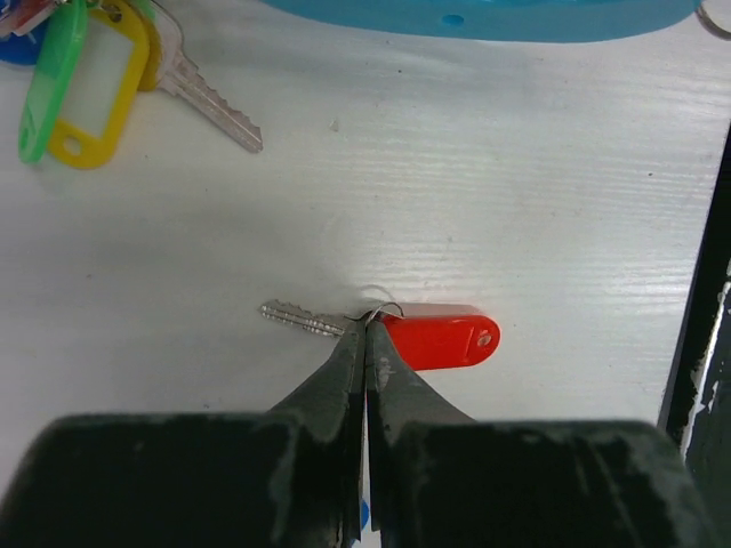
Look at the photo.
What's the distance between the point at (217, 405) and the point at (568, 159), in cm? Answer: 15.4cm
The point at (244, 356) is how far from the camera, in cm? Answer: 15.6cm
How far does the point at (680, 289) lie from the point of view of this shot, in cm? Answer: 18.3cm
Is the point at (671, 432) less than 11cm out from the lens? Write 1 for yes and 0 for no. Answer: 0
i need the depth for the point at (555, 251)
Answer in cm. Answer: 16.8cm
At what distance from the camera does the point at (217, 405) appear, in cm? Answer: 15.9cm
